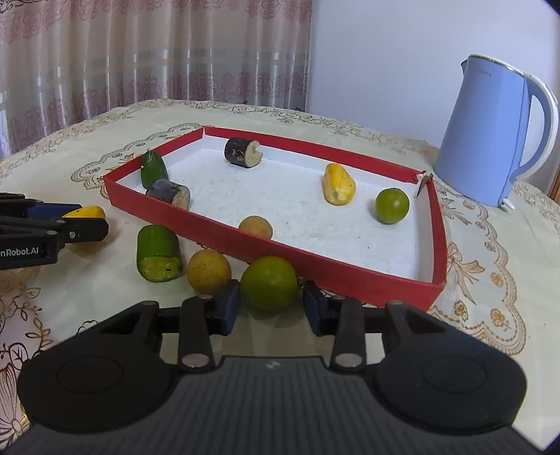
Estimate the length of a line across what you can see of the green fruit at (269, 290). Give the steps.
Real size ≈ 3.1 cm
Edge pixels: (266, 256), (271, 312)
Size in pixels = sqrt((271 - 266)^2 + (312 - 256)^2) = 56 px
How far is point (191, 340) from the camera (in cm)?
6.5
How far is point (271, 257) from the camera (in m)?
0.14
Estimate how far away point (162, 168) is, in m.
0.27
